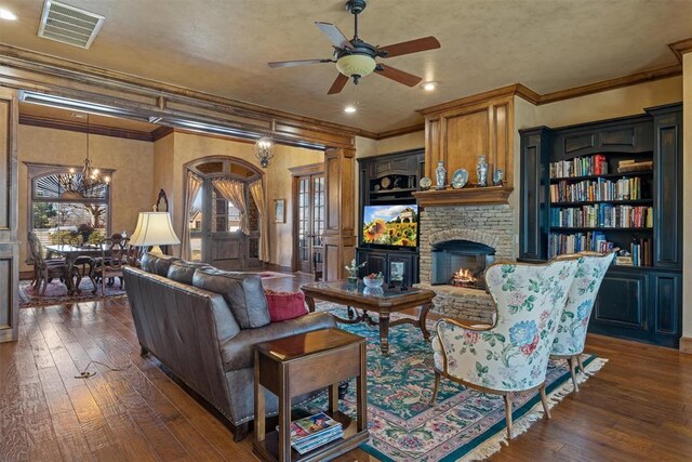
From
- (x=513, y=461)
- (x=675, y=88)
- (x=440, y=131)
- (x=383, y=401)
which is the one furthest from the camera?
(x=440, y=131)

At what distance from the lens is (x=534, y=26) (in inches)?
138

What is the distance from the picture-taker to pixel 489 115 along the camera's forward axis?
527 cm

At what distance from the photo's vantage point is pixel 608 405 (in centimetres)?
274

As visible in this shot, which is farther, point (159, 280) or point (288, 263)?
point (288, 263)

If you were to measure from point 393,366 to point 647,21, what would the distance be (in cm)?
376

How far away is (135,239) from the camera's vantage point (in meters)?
3.86

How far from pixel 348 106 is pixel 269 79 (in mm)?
1475

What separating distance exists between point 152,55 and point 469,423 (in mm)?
4496

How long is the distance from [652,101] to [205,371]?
5521mm

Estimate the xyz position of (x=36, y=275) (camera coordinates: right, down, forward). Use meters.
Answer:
(-5.38, 0.77, 6.80)

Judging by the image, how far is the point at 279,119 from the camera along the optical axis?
20.6 feet

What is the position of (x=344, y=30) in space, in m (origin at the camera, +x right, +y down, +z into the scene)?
(-0.01, -1.85, 3.62)

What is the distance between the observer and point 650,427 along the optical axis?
244 cm

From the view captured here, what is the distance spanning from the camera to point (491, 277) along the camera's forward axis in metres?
2.19

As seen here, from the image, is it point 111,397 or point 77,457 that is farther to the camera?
point 111,397

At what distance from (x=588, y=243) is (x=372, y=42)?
3.52m

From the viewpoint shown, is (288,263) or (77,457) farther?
(288,263)

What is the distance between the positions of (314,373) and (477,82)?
4269mm

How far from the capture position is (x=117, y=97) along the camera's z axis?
476 cm

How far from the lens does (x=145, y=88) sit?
492 centimetres

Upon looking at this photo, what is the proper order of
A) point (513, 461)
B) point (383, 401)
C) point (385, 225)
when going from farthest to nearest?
point (385, 225), point (383, 401), point (513, 461)

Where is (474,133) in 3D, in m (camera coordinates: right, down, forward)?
(1.79, -1.36, 5.46)
